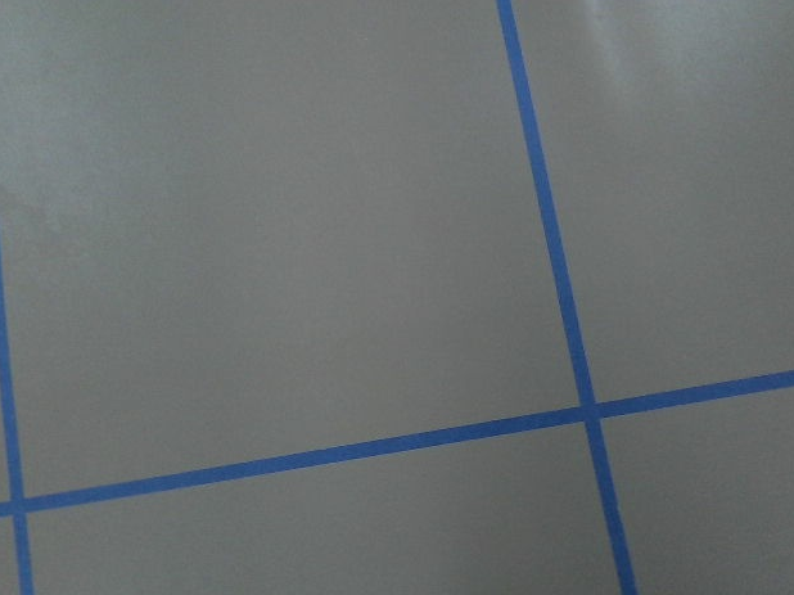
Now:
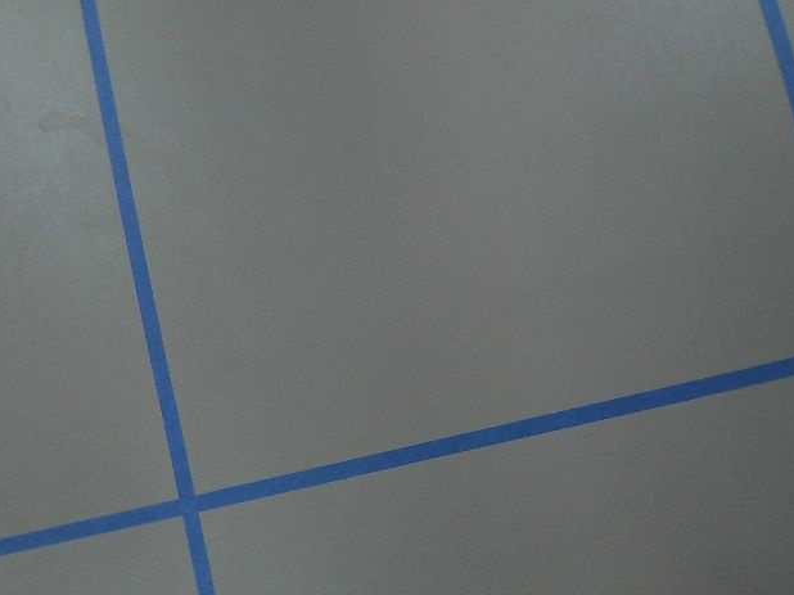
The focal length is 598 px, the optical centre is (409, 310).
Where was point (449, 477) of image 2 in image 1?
[230, 498]
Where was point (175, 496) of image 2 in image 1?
[8, 498]
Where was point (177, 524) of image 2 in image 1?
[8, 522]
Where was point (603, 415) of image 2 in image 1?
[360, 454]
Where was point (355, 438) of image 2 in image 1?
[158, 460]
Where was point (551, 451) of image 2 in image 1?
[316, 482]
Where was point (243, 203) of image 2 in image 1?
[88, 257]
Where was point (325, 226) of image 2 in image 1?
[152, 281]
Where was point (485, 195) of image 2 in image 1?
[282, 264]
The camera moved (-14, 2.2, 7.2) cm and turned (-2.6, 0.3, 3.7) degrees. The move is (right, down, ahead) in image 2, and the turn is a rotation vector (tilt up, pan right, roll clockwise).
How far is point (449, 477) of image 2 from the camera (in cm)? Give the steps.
Match in image 1: (230, 498)
Lens distortion: small
Without the rotation = (230, 498) rotated by (2.6, -0.3, -3.7) degrees = (241, 480)
Disparity in x = 241 - 449 = -208 px
Pixels from centre = 241 - 409 = -168 px
Depth = (focal length * move right - pixels from centre * move ahead) / disparity = (598 * (-14) - (-168) * 7.2) / (-208) = (-8372 - (-1209.6)) / (-208) = -7162.4 / (-208) = 34.4 cm
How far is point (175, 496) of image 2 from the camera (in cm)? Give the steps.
Match in image 1: (8, 498)
Lens distortion: small
Without the rotation = (8, 498) rotated by (2.6, -0.3, -3.7) degrees = (21, 494)
Disparity in x = 21 - 175 = -154 px
Pixels from centre = 21 - 409 = -388 px
Depth = (focal length * move right - pixels from centre * move ahead) / disparity = (598 * (-14) - (-388) * 7.2) / (-154) = (-8372 - (-2793.6)) / (-154) = -5578.4 / (-154) = 36.2 cm
